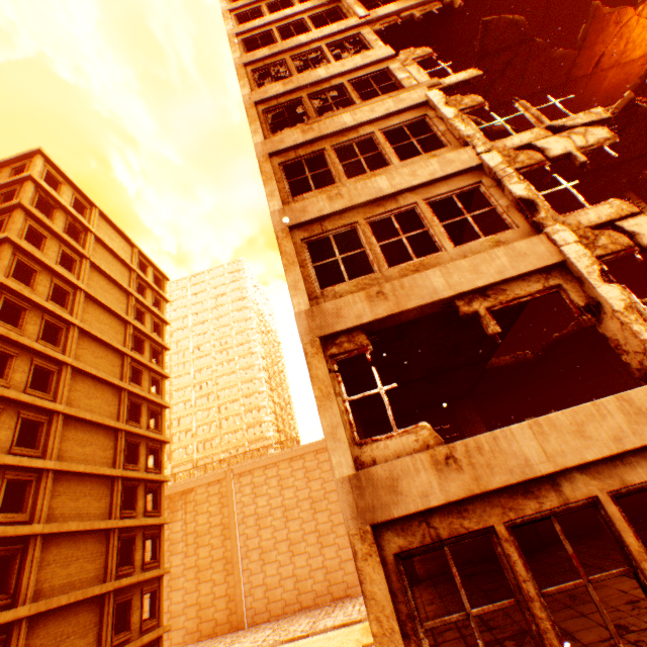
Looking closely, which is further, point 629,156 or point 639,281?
point 639,281

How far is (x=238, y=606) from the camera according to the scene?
40.6m

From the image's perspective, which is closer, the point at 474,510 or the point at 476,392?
the point at 474,510

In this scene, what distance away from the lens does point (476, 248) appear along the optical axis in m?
6.36

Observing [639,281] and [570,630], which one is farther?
[639,281]

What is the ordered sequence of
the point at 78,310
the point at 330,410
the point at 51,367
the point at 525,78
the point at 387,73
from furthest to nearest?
1. the point at 78,310
2. the point at 51,367
3. the point at 525,78
4. the point at 387,73
5. the point at 330,410

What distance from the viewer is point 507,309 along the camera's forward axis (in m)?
7.61

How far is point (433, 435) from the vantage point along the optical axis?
4895 millimetres

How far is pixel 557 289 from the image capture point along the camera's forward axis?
5723 mm

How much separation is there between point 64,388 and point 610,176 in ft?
97.7

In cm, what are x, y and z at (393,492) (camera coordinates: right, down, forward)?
(98, 236, 451)

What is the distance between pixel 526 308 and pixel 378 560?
14.9 meters

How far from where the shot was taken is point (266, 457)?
48781mm

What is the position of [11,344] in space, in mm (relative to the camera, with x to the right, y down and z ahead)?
(-16525, 1098, 17141)

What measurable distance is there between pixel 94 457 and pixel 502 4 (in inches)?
1291

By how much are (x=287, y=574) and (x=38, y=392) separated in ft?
127

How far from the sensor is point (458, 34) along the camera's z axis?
15.8 m

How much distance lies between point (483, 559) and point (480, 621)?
20.6ft

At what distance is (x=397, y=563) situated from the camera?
427cm

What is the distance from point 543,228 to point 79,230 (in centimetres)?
3029

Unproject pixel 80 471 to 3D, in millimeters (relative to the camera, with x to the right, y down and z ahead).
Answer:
(-13775, 8391, 18328)

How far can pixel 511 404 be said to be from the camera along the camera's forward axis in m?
18.5

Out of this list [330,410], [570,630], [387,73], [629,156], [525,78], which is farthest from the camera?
[525,78]
